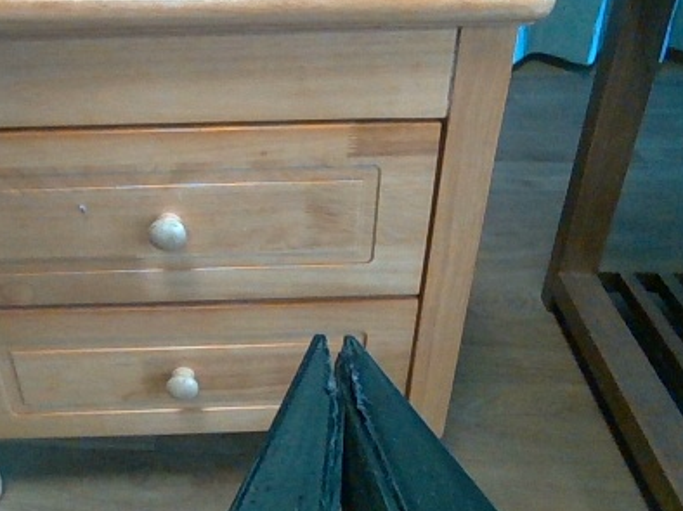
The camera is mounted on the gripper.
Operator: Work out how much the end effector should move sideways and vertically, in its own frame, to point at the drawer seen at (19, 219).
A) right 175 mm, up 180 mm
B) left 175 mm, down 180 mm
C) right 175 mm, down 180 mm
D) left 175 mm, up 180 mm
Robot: B) left 175 mm, down 180 mm
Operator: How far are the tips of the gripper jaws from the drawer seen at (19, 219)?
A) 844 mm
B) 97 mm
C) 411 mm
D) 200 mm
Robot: C) 411 mm
